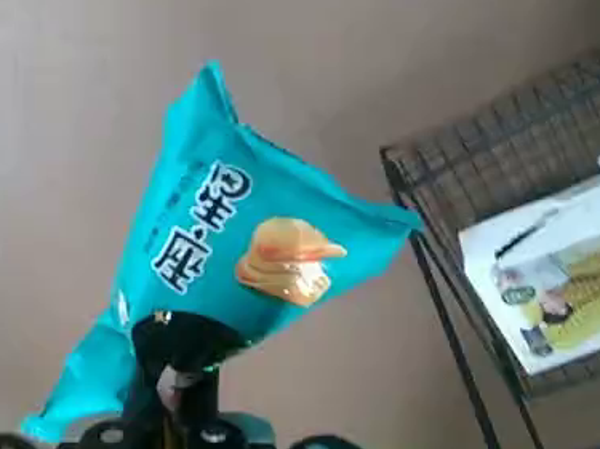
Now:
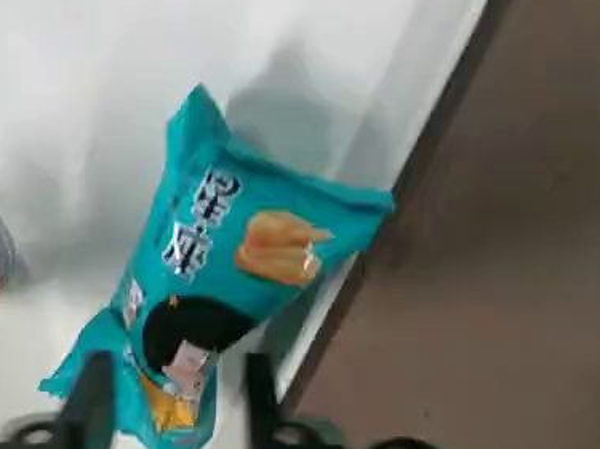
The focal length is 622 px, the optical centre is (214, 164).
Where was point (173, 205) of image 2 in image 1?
moved
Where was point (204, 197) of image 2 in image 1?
moved
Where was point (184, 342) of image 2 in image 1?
moved
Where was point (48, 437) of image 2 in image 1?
on the gripper
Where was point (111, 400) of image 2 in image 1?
on the gripper
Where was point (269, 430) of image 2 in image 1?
on the gripper
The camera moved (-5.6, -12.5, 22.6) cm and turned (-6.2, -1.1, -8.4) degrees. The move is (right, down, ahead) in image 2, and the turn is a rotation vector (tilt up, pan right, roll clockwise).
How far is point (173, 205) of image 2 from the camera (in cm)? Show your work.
Match in image 1: it moved, so can't triangulate
Depth by eye ≈ 14.7 cm
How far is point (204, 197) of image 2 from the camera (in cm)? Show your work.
Match in image 1: it moved, so can't triangulate
Depth by eye ≈ 14.3 cm
